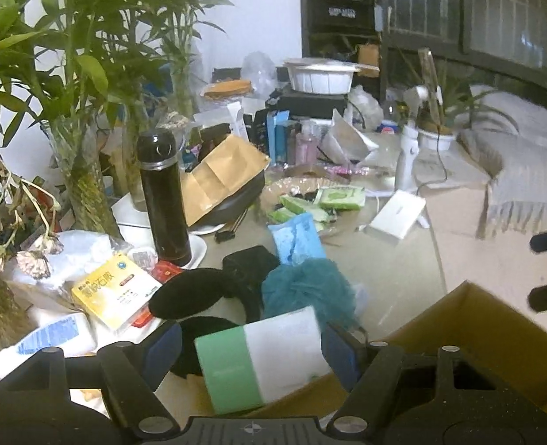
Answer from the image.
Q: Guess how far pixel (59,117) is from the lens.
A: ~0.406m.
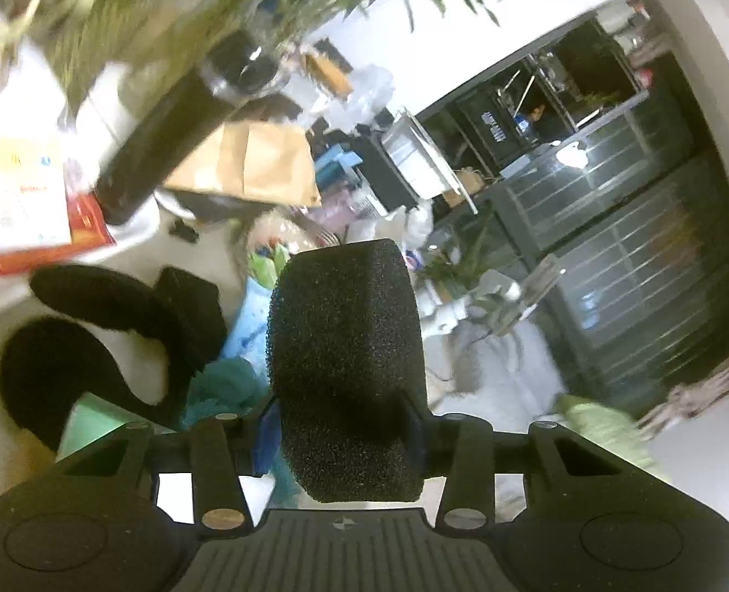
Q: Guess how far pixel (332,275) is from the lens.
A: ~0.131m.
